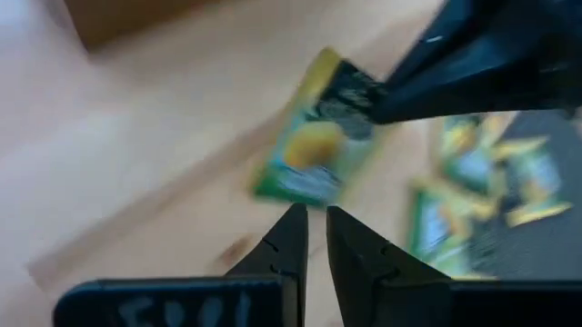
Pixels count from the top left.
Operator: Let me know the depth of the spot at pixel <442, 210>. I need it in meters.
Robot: 0.202 m
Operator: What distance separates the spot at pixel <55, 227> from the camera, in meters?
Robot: 0.120 m
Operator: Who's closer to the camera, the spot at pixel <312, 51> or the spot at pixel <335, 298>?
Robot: the spot at pixel <335, 298>
